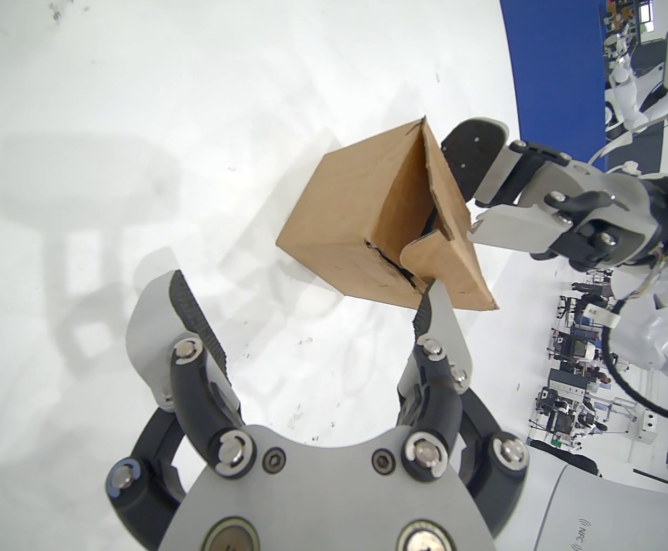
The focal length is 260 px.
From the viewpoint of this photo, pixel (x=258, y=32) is 0.151 m away.
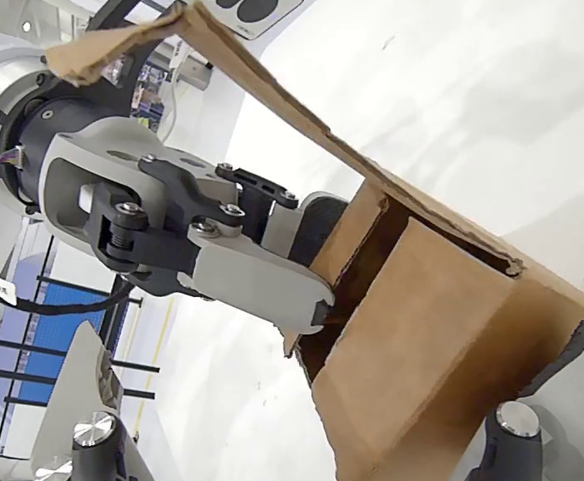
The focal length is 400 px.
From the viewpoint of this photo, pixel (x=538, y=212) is 0.175 m away.
